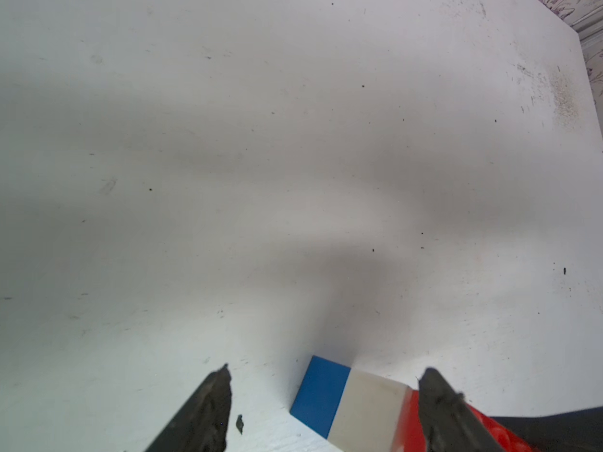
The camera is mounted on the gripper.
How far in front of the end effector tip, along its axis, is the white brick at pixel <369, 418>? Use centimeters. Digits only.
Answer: 2.4
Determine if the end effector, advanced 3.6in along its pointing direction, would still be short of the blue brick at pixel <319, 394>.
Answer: No.
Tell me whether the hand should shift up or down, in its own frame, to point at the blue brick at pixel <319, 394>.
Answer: down
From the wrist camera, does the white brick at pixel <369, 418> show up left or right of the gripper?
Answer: right
